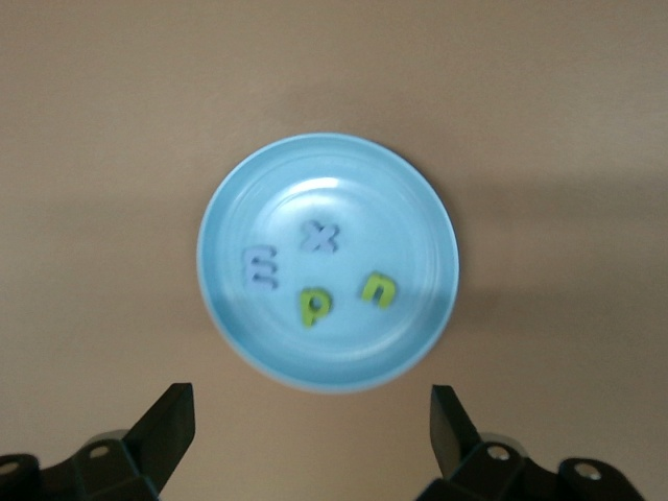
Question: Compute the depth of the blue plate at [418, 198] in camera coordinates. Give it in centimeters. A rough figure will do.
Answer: The camera is 29 cm from the blue plate at [418, 198].

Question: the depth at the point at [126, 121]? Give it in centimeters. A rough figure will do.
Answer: It's 33 cm away.

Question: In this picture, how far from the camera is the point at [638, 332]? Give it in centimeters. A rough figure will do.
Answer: Somewhere near 30 cm.

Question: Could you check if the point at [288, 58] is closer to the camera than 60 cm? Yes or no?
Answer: Yes

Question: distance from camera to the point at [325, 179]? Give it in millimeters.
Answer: It's about 312 mm away.

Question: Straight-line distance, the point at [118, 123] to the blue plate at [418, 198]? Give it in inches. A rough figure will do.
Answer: About 10 in.

